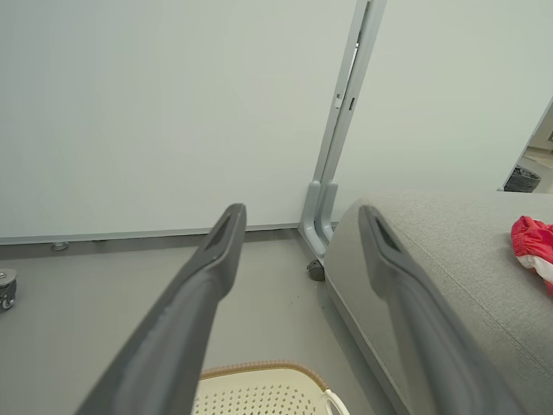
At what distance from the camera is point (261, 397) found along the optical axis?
46.4 centimetres

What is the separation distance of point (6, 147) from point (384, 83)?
91.3cm

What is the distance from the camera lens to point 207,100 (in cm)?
65.6

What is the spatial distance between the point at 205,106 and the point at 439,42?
2.258 feet

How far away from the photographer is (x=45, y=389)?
0.500 meters

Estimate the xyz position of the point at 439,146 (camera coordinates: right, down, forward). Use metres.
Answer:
(0.594, -0.223, 0.981)

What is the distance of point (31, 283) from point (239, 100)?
2.131 ft

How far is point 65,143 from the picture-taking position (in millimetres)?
609

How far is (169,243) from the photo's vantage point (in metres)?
0.874

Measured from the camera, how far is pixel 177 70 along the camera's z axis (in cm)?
60.4

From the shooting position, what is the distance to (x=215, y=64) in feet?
2.039

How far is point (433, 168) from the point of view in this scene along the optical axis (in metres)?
1.030

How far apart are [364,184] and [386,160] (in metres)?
0.109

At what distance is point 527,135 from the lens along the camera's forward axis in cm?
112.2

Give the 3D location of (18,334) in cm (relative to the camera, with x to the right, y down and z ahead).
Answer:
(-50.9, 25.1, 56.7)

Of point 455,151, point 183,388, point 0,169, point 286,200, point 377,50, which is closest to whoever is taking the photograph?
point 183,388

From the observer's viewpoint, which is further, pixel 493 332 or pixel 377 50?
pixel 377 50

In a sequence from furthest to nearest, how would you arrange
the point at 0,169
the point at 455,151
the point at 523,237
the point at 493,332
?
the point at 455,151
the point at 0,169
the point at 523,237
the point at 493,332

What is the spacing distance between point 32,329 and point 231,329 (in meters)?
0.399

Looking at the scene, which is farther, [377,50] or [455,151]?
[455,151]

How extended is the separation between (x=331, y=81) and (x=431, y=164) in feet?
1.794

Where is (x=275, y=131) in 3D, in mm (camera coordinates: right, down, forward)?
(-2, -204, 750)

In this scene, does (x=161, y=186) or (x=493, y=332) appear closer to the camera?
(x=493, y=332)
